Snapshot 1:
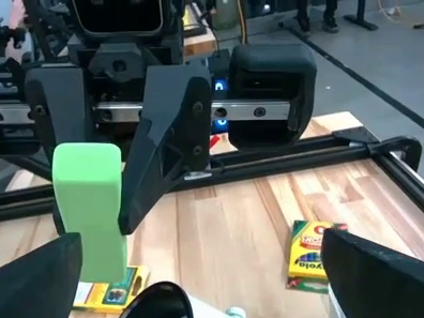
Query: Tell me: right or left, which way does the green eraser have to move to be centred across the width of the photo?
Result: right
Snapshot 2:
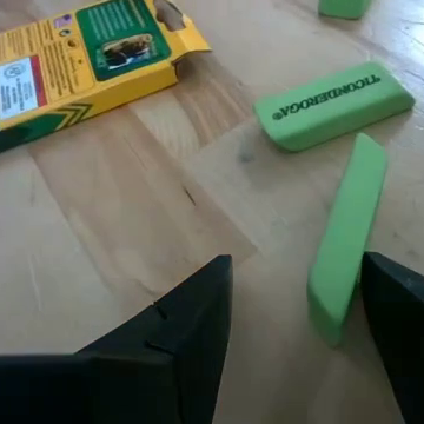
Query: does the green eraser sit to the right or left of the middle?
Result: right
